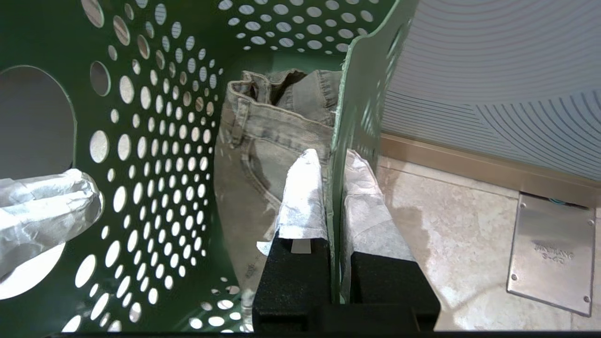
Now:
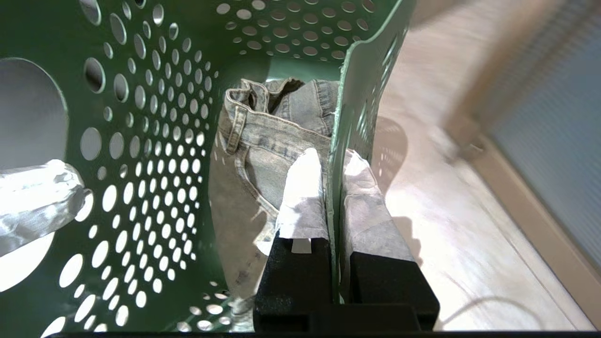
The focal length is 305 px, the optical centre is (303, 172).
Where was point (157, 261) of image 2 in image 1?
[168, 258]
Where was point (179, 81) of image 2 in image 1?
[183, 80]
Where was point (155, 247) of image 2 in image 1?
[165, 244]
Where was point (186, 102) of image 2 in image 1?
[191, 100]
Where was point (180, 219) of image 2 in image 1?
[189, 217]
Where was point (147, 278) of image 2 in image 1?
[158, 275]
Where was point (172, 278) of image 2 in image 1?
[182, 274]
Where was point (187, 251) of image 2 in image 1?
[197, 248]
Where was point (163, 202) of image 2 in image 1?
[171, 200]
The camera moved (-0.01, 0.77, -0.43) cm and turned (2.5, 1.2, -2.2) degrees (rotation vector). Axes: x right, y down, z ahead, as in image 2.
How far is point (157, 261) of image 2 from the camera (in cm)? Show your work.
Match in image 1: (168, 258)
Lens distortion: small
Without the rotation = (168, 258) rotated by (-2.5, -1.2, 2.2) degrees = (155, 268)
Shift in y = 268 - 261 = 7 px, too small to triangulate
Depth by eye ≈ 25.7 cm
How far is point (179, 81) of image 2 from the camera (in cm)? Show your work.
Match in image 1: (183, 80)
Lens distortion: small
Without the rotation = (183, 80) rotated by (-2.5, -1.2, 2.2) degrees = (180, 89)
Shift in y = 89 - 81 = 8 px, too small to triangulate
Depth by eye ≈ 28.2 cm
